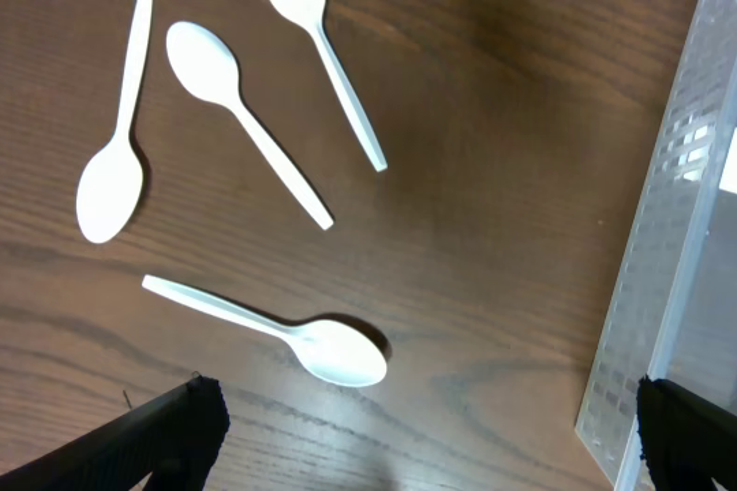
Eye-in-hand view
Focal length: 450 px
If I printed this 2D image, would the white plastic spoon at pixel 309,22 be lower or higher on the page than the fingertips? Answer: higher
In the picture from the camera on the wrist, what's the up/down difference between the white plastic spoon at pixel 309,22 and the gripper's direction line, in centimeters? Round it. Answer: 8 cm up
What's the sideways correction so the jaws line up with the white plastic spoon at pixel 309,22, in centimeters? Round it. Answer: 8 cm to the left
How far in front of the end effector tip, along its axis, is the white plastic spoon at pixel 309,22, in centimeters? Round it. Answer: 25 cm
